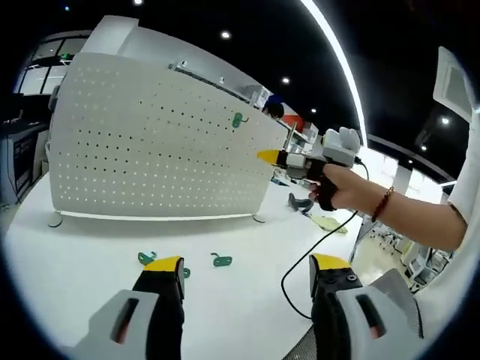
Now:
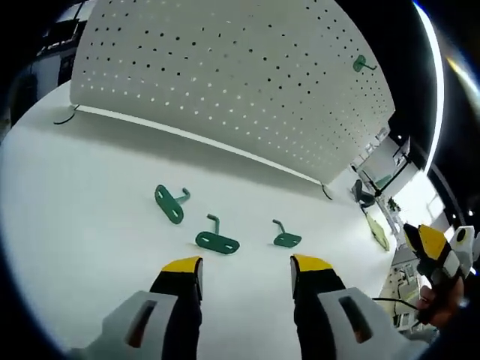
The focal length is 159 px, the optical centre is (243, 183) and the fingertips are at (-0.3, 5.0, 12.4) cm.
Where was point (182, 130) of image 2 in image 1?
[139, 216]
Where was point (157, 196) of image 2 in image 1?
[139, 259]
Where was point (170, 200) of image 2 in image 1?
[148, 259]
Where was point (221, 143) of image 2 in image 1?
[166, 217]
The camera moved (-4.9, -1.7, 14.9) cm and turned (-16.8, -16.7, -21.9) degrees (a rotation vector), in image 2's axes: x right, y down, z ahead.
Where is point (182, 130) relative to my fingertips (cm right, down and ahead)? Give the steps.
Match in image 1: (139, 216)
Lens distortion: too large to triangulate
Depth ≈ 24.8 cm
Right of the camera ≈ -10.5 cm
Down from the camera ≈ -9.2 cm
From the fingertips = (right, down, depth) - fingertips = (-10.5, -9.2, 24.8) - (-0.3, 5.0, 12.4) = (-10.2, -14.2, 12.4) cm
Between the fingers? no
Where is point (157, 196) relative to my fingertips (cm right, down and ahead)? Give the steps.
Match in image 1: (139, 259)
Lens distortion: too large to triangulate
Depth ≈ 14.9 cm
Right of the camera ≈ -9.1 cm
Down from the camera ≈ 1.3 cm
From the fingertips = (right, down, depth) - fingertips = (-9.1, 1.3, 14.9) - (-0.3, 5.0, 12.4) = (-8.8, -3.7, 2.5) cm
Between the fingers? no
